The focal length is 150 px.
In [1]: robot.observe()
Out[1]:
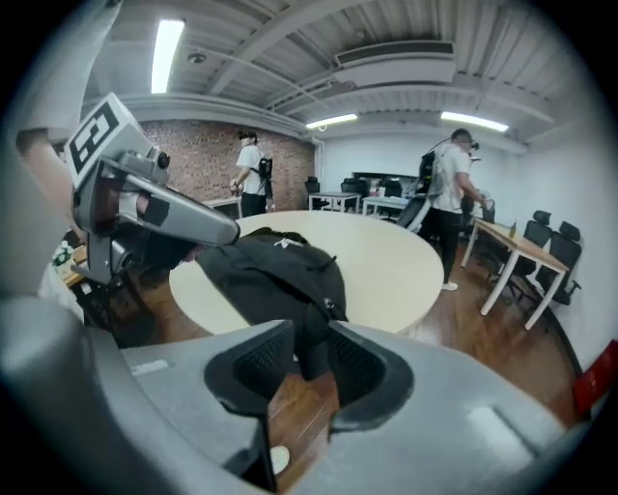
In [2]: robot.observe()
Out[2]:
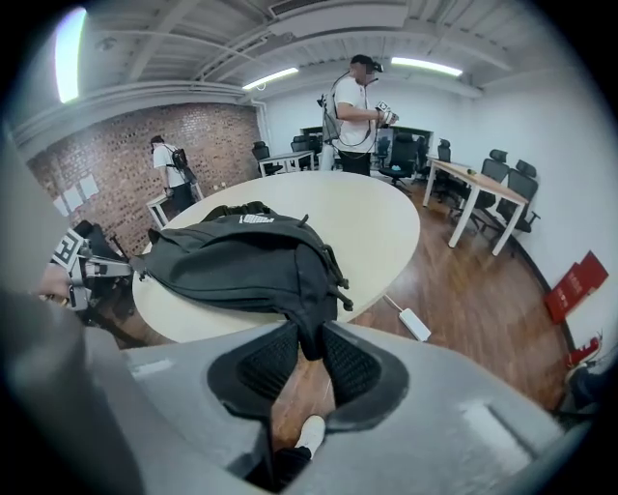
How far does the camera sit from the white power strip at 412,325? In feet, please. The white power strip at 412,325 sits about 2.6 feet away.
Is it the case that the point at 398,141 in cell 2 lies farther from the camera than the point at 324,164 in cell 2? Yep.
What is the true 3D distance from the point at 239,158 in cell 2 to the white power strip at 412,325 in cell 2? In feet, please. I'd say 15.6 feet.
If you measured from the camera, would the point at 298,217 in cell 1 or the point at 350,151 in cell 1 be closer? The point at 298,217 in cell 1 is closer to the camera.
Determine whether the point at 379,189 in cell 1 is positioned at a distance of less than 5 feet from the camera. Nope.
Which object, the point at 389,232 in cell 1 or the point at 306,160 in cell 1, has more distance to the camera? The point at 306,160 in cell 1 is more distant.
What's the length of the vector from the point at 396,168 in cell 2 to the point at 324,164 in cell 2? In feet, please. 6.5 feet
